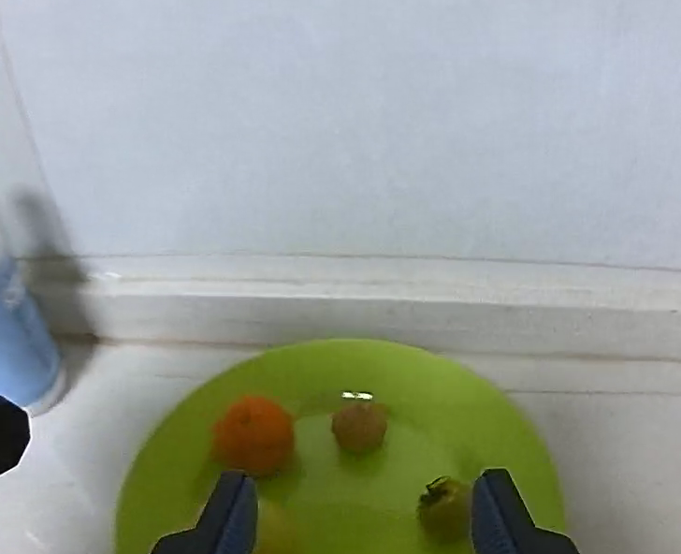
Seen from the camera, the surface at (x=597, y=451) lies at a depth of 295 millimetres.
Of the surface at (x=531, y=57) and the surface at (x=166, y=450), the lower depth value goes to the surface at (x=531, y=57).
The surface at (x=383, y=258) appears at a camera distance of 344 millimetres.
